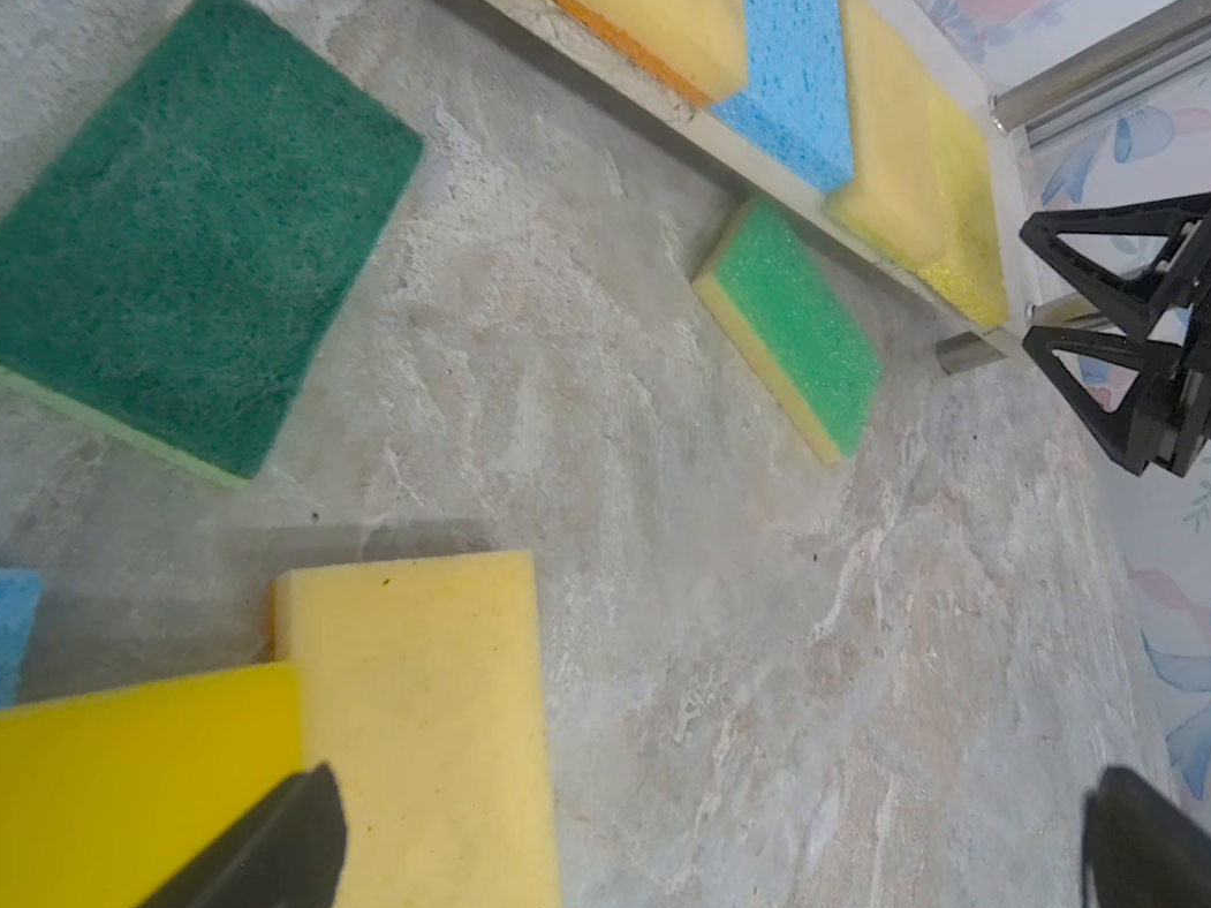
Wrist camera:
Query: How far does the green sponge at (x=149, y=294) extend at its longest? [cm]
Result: 11.6 cm
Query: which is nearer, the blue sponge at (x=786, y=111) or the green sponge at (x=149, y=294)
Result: the green sponge
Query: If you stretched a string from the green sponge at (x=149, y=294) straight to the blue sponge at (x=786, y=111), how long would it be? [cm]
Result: 21.8 cm
